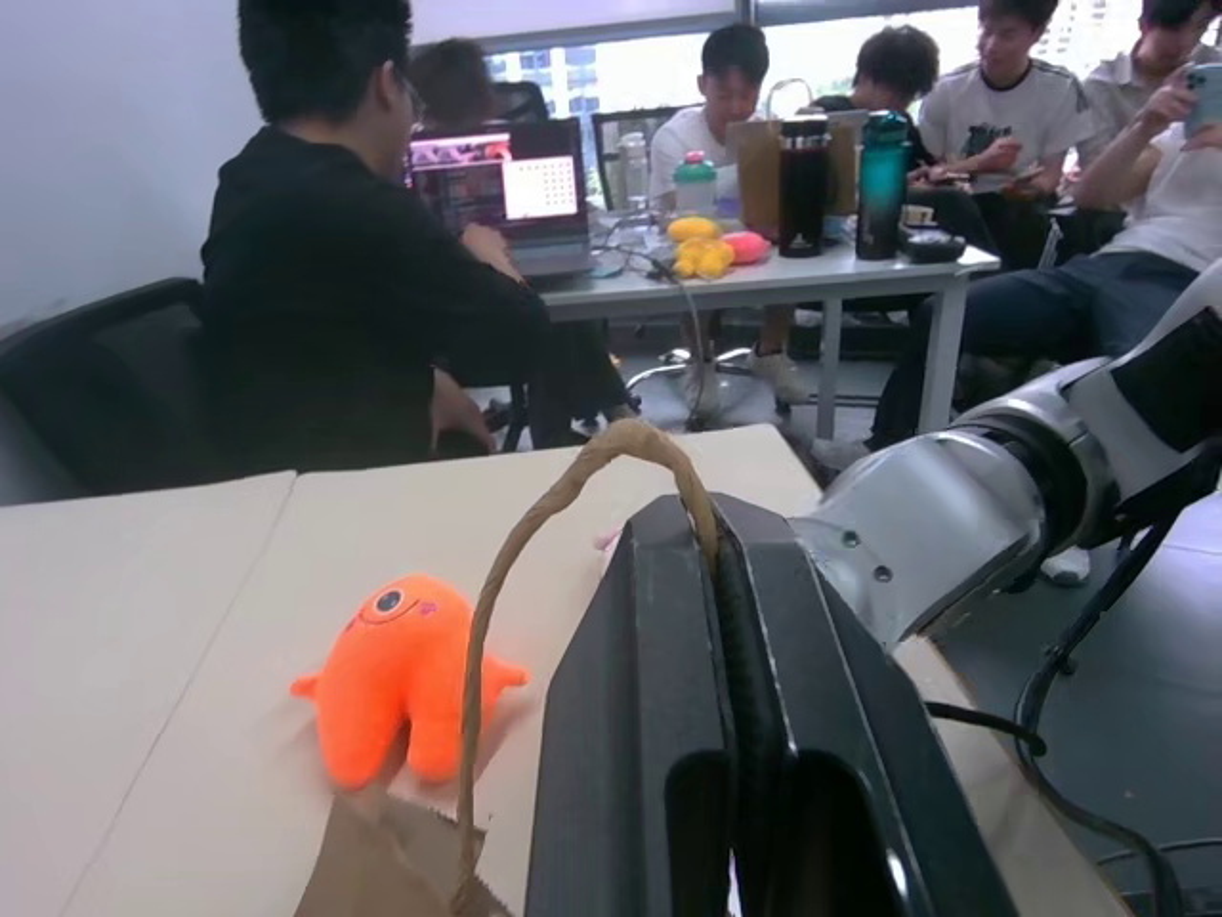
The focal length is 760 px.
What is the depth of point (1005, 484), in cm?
25.1
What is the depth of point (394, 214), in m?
0.879
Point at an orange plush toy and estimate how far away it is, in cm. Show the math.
Location: (396, 663)
Edge pixels: (370, 780), (386, 588)
Span in the image = sqrt((386 - 370)^2 + (780 - 588)^2) = 193 px
Actual span ≈ 10.3 cm
Distance = focal length * actual span / span in the image = 760 * 10.3 / 193 = 40.6 cm
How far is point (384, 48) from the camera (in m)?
0.882
